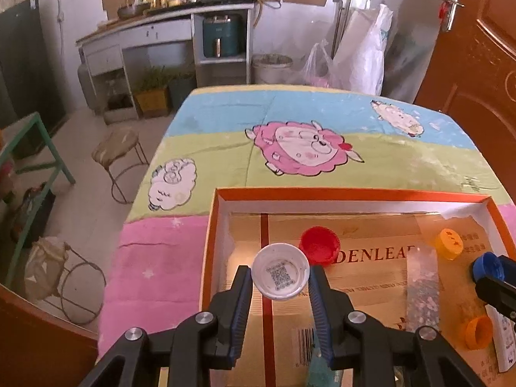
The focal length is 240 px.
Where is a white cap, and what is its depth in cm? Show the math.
Pixel: (280, 267)
Opposite edges: (280, 243), (280, 300)
Span in the image = 300 - 243 = 57 px
Physical span ≈ 3.0 cm
Distance = focal length * physical span / span in the image = 240 * 3.0 / 57 = 12.6 cm
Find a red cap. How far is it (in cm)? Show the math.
Pixel: (319, 245)
Opposite edges: (299, 245), (340, 246)
Span in the image = sqrt((340 - 299)^2 + (246 - 245)^2) = 41 px
Physical span ≈ 3.1 cm
Distance = focal length * physical span / span in the image = 240 * 3.1 / 41 = 18.1 cm
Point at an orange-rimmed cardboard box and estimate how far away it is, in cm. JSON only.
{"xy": [377, 226], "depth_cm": 20.0}
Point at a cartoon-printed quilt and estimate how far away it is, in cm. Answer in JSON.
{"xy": [252, 135], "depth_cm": 27.6}
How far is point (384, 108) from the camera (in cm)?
35.6
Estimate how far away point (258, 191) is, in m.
0.180
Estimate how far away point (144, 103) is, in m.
1.328
